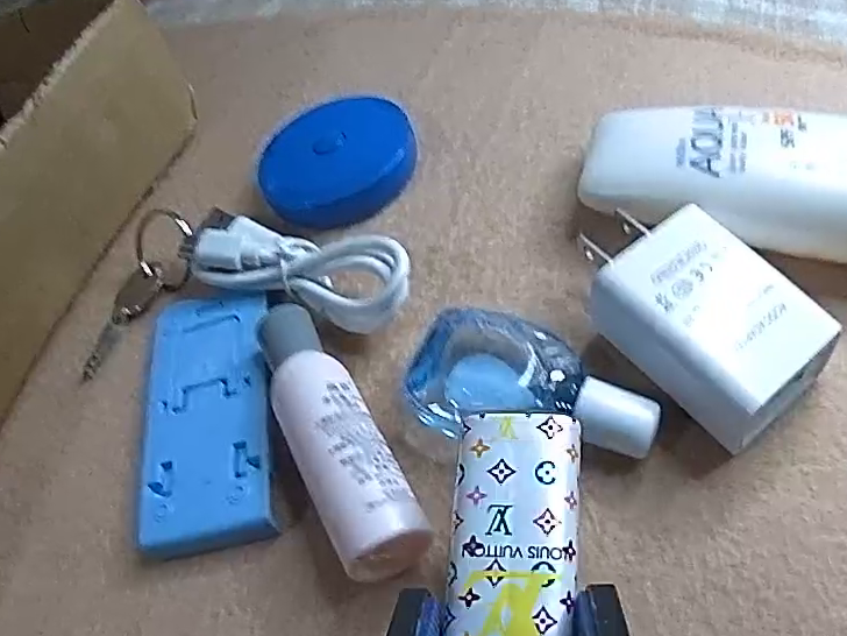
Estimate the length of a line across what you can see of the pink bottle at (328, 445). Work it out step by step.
True size ≈ 2.0 cm
Edge pixels: (294, 463), (374, 423)
Apparent size = √((374 - 294)² + (463 - 423)²) = 89 px
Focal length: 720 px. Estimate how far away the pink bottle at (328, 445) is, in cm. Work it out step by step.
Distance = focal length × true size / apparent size = 720 × 2.0 / 89 = 16.2 cm
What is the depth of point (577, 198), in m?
0.195
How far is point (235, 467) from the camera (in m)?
0.165
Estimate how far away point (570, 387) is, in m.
0.155
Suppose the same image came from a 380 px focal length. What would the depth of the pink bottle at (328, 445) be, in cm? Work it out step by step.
Distance = focal length × true size / apparent size = 380 × 2.0 / 89 = 8.5 cm
